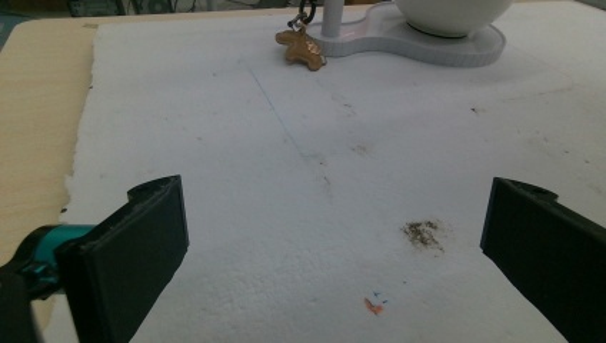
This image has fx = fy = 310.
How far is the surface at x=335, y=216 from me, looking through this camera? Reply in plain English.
Relative to the camera, the surface at x=335, y=216 sits at a depth of 0.178 m.
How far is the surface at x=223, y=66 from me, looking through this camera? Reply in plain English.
Relative to the camera, the surface at x=223, y=66 sits at a depth of 0.289 m.
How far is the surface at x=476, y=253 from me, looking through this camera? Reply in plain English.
Relative to the camera, the surface at x=476, y=253 sits at a depth of 0.169 m.
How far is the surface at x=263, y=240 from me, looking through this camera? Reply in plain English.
Relative to the camera, the surface at x=263, y=240 sits at a depth of 0.164 m.
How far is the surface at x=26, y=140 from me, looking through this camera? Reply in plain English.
Relative to the camera, the surface at x=26, y=140 sits at a depth of 0.225 m.
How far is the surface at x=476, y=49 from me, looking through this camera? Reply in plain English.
Relative to the camera, the surface at x=476, y=49 sits at a depth of 0.339 m.
